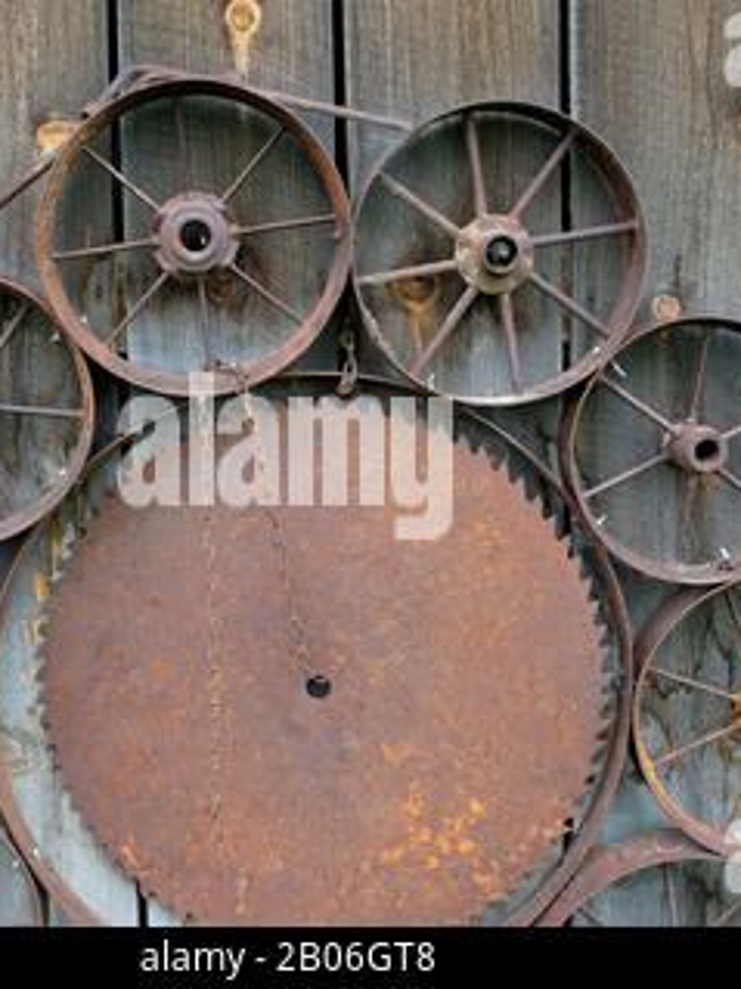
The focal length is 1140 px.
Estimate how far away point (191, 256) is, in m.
1.088
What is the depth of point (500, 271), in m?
1.104
